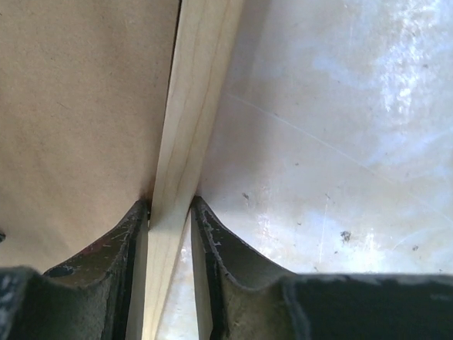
Q: Should the jaws be shifted right to match up with the brown board at column 12, row 60? Reply YES or NO.
A: NO
Q: Along the tool's pointing axis, how far past the tip is the brown board at column 12, row 60? Tell me briefly.
A: Around 21 millimeters to go.
